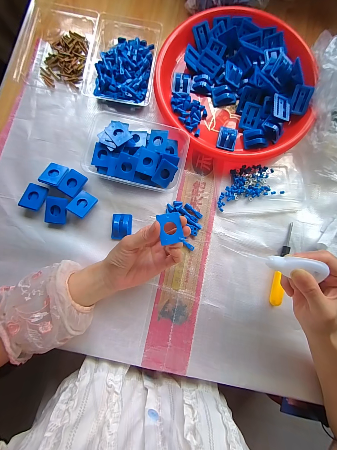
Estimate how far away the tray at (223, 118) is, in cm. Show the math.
Opposite edges: (153, 84), (316, 84)
Physical size across the view ≈ 29.7 cm
Size in pixels = 316 - 153 = 163 px
Focal length ≈ 200 px
Distance = focal length × physical size / size in pixels = 200 × 29.7 / 163 = 36.4 cm
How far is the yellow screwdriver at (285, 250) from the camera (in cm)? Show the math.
Opposite edges: (291, 222), (274, 306)
Physical size across the view ≈ 14.7 cm
Size in pixels = √((291 - 274)² + (306 - 222)²) = 86 px
Distance = focal length × physical size / size in pixels = 200 × 14.7 / 86 = 34.2 cm
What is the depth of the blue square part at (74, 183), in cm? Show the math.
Opposite edges: (79, 172), (65, 194)
Physical size across the view ≈ 4.5 cm
Size in pixels = √((79 - 65)² + (194 - 172)²) = 26 px
Distance = focal length × physical size / size in pixels = 200 × 4.5 / 26 = 34.6 cm
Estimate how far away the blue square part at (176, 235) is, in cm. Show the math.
Opposite edges: (167, 213), (173, 244)
Physical size across the view ≈ 4.2 cm
Size in pixels = √((173 - 167)² + (244 - 213)²) = 32 px
Distance = focal length × physical size / size in pixels = 200 × 4.2 / 32 = 26.2 cm
